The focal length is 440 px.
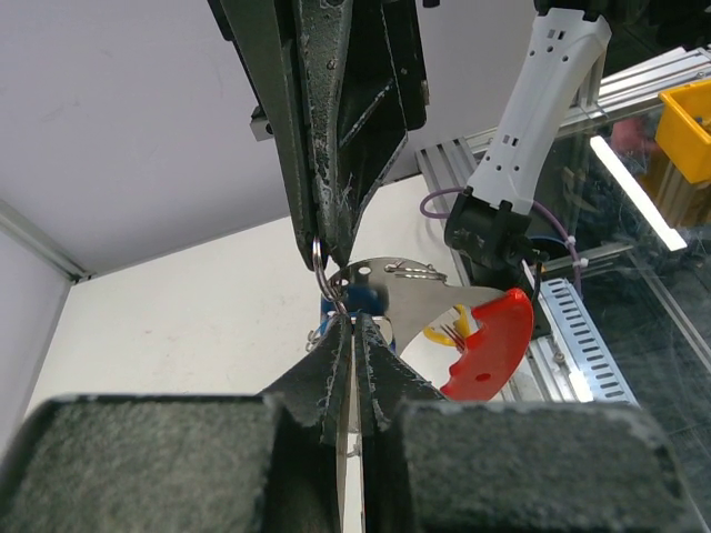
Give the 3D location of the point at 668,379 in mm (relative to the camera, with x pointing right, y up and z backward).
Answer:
(325, -113, -449)

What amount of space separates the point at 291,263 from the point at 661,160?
22.28 inches

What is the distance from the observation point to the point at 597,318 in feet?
1.667

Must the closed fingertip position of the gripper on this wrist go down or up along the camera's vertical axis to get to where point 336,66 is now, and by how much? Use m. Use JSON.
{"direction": "up", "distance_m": 0.079}

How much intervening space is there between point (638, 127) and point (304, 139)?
72.2cm

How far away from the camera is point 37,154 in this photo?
676mm

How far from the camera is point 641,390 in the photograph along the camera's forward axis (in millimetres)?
450

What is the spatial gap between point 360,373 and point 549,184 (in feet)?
2.111

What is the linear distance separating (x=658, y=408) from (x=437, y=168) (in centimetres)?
46.6

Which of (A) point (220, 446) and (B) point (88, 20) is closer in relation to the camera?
(A) point (220, 446)

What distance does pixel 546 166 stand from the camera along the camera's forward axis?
67.3 centimetres

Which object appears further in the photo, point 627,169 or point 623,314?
point 627,169

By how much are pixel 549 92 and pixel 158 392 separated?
2.039 ft

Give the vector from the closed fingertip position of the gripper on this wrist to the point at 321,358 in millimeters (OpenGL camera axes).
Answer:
(-8, -2, 47)

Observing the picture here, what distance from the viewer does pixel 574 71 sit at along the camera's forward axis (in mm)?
402

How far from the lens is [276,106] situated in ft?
0.433

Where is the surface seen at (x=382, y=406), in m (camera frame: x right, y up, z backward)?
(0.004, -0.023, -0.073)

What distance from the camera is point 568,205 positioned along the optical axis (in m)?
0.615

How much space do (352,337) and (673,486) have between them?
9.4 centimetres

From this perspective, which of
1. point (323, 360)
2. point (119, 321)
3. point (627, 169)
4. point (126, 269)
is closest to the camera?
point (323, 360)

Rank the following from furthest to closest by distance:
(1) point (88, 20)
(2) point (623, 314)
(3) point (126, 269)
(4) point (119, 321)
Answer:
(3) point (126, 269) → (4) point (119, 321) → (1) point (88, 20) → (2) point (623, 314)

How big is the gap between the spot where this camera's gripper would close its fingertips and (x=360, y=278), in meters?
0.016

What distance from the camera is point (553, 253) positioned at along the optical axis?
0.577 m

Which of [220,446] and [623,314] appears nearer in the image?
[220,446]

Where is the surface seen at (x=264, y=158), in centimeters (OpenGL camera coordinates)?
(-15.1, 18.7, -72.3)

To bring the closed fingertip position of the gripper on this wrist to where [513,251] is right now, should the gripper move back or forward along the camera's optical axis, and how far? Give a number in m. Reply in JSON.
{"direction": "forward", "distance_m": 0.321}

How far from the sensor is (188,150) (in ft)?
2.284
